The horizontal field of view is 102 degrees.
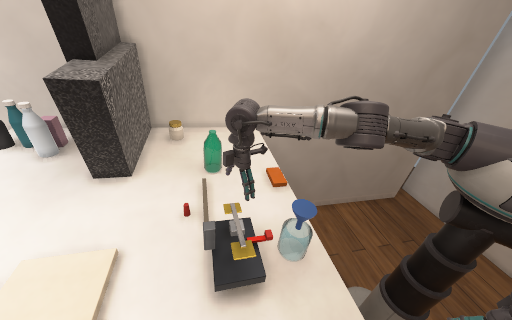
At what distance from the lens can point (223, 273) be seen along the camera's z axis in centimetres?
47.8

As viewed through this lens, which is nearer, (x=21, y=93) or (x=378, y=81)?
(x=21, y=93)

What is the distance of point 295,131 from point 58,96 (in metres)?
0.673

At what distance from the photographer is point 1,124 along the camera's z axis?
84.6 centimetres

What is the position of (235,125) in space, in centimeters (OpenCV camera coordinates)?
(-3.7, -6.2, 37.4)

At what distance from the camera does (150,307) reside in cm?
45.6

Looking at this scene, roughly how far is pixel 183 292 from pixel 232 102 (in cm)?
96.7

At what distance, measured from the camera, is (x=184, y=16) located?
0.936m

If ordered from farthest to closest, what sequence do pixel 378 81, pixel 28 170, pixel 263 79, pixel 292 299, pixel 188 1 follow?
pixel 378 81, pixel 263 79, pixel 188 1, pixel 28 170, pixel 292 299

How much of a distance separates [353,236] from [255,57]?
5.012 feet

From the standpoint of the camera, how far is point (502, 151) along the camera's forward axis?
397 mm

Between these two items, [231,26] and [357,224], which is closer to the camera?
[231,26]

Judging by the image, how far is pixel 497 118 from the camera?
1542 millimetres

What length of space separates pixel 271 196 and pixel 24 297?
0.670 meters

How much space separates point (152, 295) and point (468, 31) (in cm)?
211.4

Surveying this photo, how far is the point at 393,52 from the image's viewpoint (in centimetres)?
126.8

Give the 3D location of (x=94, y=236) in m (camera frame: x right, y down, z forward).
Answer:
(-0.456, 0.216, 0.584)

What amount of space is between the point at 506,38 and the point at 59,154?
2828 millimetres

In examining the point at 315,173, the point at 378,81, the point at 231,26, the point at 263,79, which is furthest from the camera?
the point at 315,173

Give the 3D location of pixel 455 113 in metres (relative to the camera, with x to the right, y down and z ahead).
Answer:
(1.733, -0.404, 1.795)

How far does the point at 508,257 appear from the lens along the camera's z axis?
59.78 inches

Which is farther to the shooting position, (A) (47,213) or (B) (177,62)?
(B) (177,62)

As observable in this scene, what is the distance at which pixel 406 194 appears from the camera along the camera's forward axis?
87.52 inches
